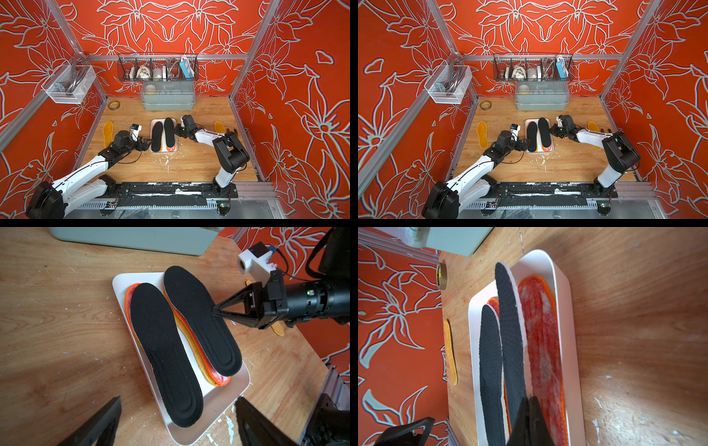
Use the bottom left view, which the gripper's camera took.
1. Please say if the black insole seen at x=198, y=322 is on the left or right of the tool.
Looks like right.
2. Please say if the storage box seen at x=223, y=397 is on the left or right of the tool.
Looks like right.
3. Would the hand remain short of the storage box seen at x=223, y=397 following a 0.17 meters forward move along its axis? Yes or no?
No
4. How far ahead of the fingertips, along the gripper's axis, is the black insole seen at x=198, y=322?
It's 17.4 centimeters.
